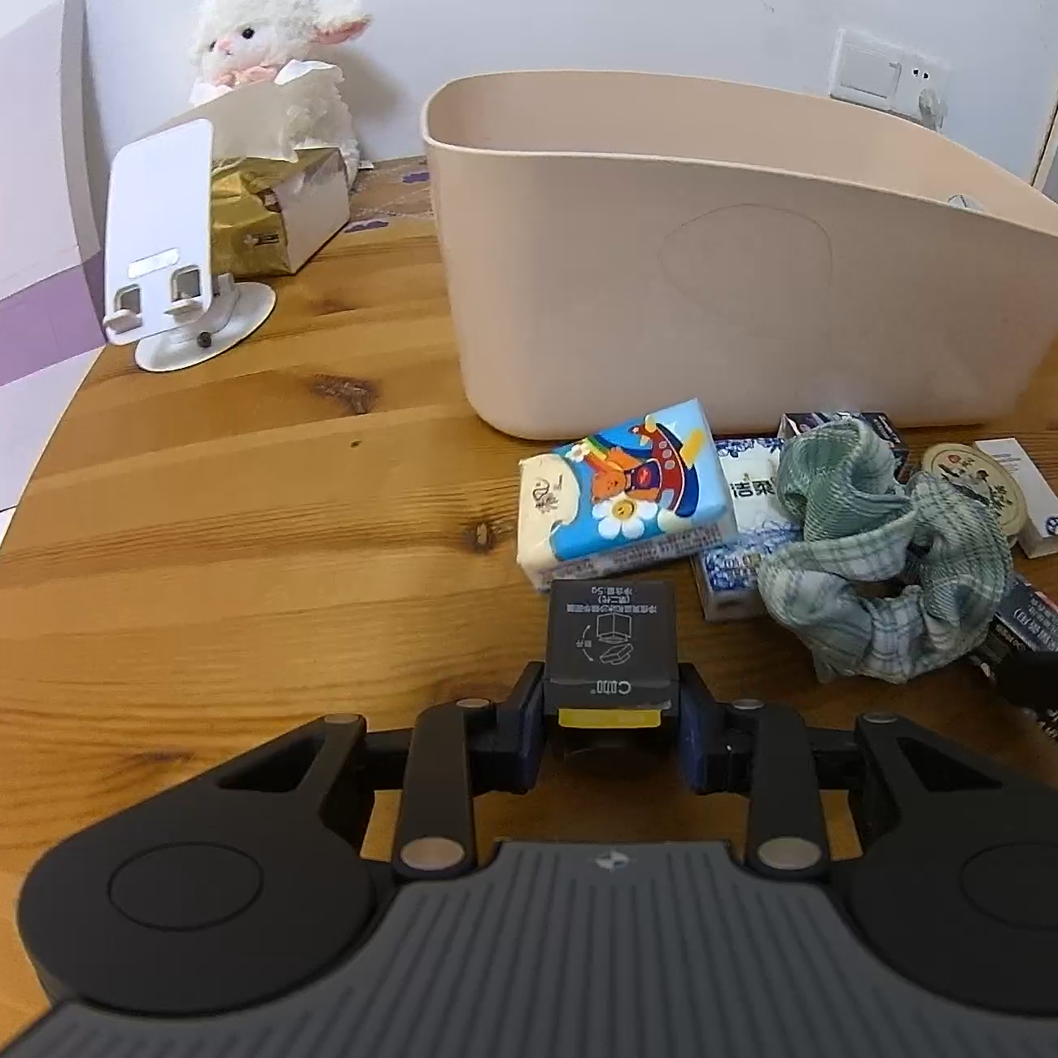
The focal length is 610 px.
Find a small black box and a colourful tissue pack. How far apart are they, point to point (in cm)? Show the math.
Small black box: at (613, 655), depth ≈ 13.6 cm
Colourful tissue pack: at (636, 494), depth ≈ 17.6 cm
Offset in the image plane ≈ 3.9 cm
Depth offset = 17.6 - 13.6 = 4.0 cm
Straight-line distance = √(offset in the image plane² + depth offset²) = √(3.9² + 4.0²) = 5.6 cm
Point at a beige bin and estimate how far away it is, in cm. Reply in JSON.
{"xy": [649, 240], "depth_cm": 16.0}
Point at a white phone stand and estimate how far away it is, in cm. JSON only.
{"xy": [184, 313], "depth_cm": 23.3}
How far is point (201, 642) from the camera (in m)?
0.170
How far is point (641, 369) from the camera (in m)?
0.202
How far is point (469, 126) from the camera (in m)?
0.263
